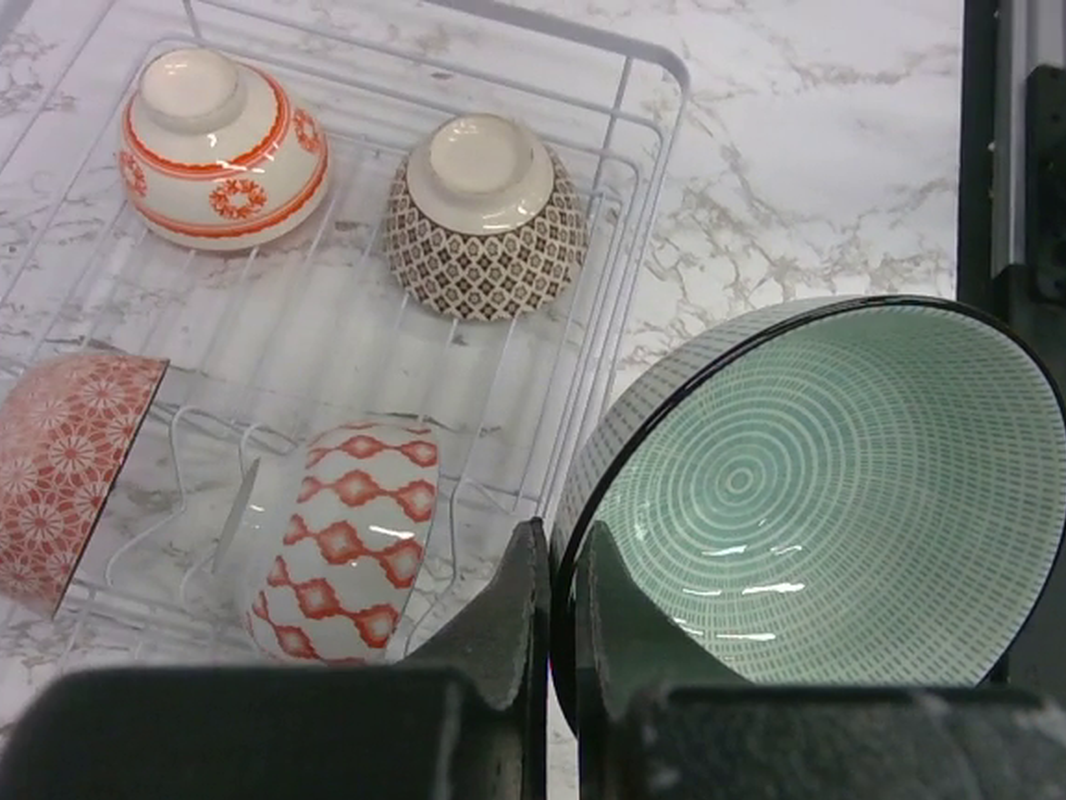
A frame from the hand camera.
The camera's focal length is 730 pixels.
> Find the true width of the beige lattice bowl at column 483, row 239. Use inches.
4.0
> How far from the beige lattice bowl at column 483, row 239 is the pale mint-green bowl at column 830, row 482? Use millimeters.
240
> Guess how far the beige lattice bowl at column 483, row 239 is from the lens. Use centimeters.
35.8
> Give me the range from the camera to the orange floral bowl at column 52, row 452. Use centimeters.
25.4
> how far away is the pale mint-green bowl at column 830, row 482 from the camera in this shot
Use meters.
0.172
